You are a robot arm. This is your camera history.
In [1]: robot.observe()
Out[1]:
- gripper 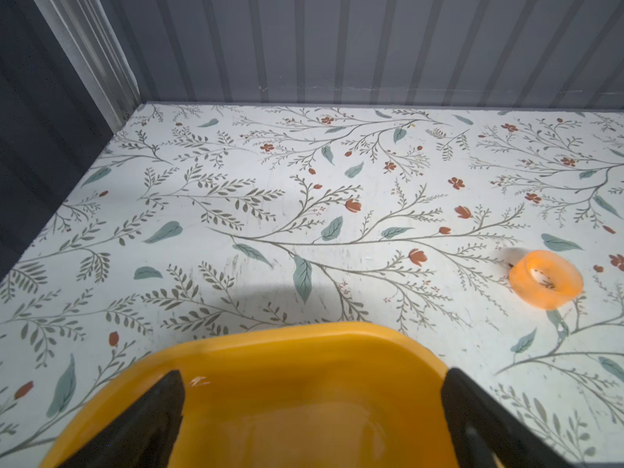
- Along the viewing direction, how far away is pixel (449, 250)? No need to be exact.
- 0.23 m
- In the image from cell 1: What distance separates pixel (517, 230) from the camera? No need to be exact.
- 0.24 m
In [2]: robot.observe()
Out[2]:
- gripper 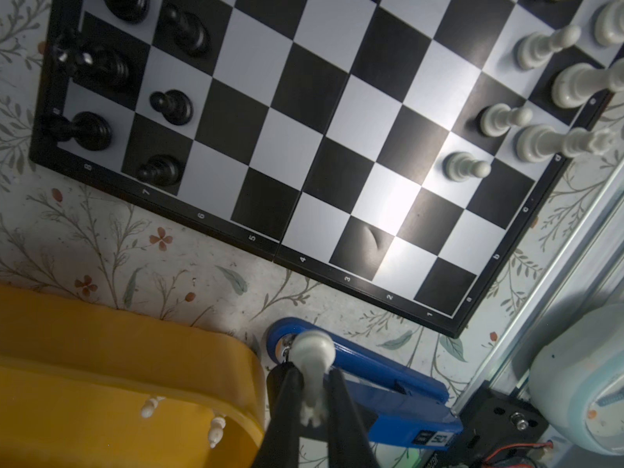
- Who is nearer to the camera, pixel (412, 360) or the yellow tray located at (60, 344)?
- the yellow tray located at (60, 344)
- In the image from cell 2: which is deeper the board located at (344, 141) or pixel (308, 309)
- pixel (308, 309)
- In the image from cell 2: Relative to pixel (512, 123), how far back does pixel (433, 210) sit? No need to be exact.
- 0.03 m
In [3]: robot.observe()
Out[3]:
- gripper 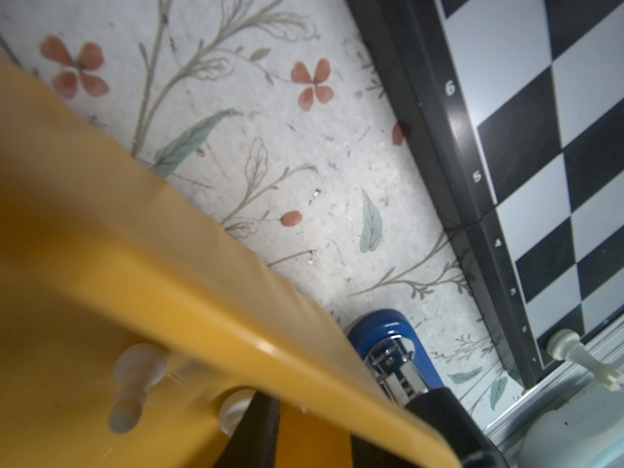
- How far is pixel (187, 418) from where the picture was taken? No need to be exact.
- 0.11 m
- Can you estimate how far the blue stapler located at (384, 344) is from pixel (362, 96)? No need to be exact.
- 0.10 m
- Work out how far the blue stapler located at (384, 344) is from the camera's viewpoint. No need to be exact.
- 0.12 m
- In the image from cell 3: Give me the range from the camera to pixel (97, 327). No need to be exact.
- 0.09 m
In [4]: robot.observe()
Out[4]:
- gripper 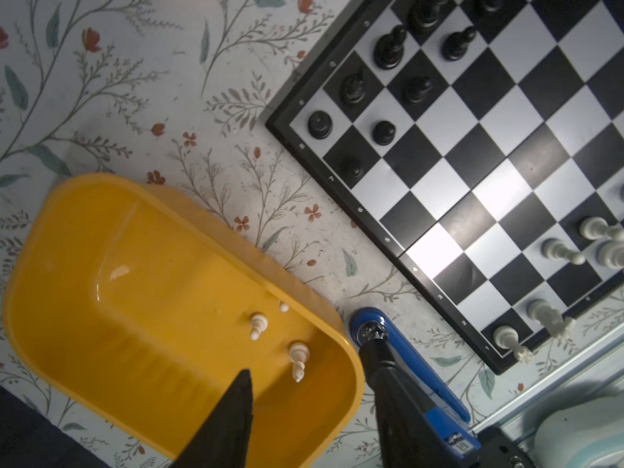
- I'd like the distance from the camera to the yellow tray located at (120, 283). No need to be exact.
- 0.24 m
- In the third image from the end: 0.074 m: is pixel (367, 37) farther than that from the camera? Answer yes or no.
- yes
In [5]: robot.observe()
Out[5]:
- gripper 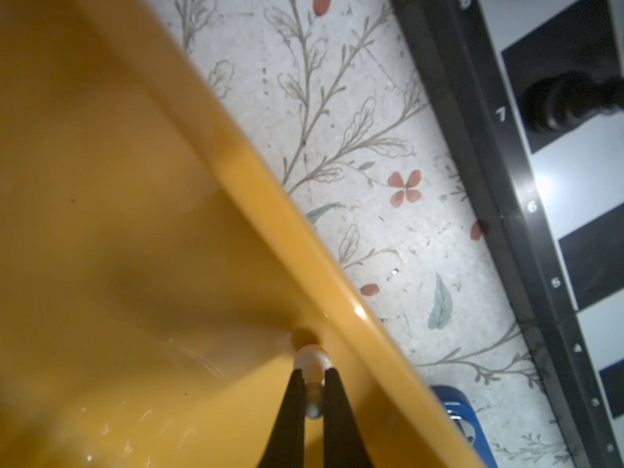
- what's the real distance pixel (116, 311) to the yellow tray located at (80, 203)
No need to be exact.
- 0.04 m
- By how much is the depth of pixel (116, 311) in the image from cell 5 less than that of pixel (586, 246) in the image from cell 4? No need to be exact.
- 0.10 m
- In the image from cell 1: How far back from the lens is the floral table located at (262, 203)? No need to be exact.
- 0.26 m
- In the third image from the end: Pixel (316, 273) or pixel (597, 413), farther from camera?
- pixel (597, 413)
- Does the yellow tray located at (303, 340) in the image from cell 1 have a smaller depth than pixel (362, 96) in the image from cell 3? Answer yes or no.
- no
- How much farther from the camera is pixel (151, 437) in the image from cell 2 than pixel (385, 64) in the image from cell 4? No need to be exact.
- 0.04 m
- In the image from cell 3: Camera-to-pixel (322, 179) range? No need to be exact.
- 0.10 m
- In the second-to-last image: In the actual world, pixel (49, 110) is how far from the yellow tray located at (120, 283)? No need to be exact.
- 0.14 m
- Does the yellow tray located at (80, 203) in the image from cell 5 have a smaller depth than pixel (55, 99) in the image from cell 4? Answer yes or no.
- yes
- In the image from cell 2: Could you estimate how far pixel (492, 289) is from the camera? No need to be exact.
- 0.20 m
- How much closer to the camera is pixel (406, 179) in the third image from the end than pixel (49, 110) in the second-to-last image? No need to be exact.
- 0.11 m
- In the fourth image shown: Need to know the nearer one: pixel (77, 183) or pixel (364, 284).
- pixel (77, 183)
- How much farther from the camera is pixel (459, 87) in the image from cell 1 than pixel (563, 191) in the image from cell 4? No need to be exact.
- 0.20 m
